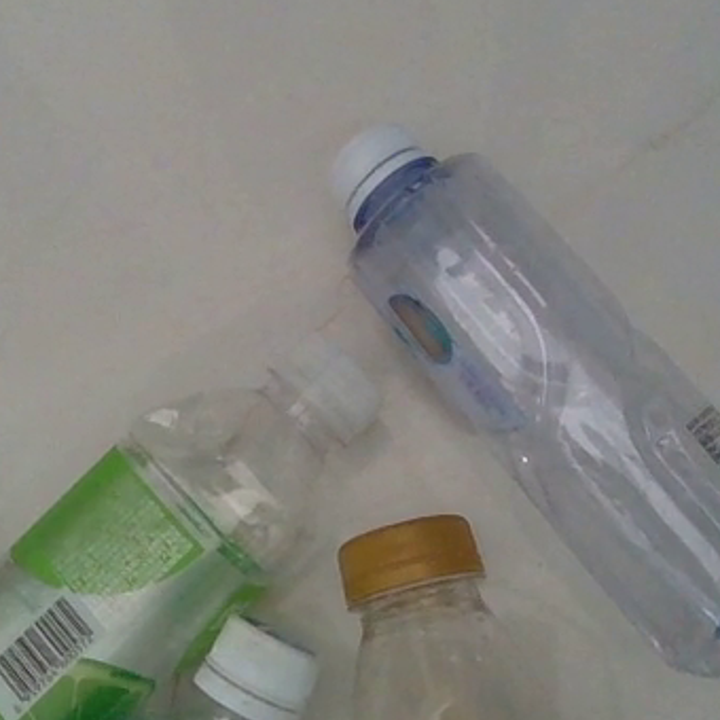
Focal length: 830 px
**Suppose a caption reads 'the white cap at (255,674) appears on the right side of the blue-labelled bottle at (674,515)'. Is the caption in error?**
Yes.

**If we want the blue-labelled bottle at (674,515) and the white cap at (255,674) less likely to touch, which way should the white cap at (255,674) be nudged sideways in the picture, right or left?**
Left.

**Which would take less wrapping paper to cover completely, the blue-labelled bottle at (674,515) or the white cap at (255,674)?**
The white cap.

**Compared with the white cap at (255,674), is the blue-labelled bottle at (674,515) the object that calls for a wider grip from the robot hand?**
Yes.

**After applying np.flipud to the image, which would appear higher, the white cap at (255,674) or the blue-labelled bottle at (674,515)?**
The white cap.

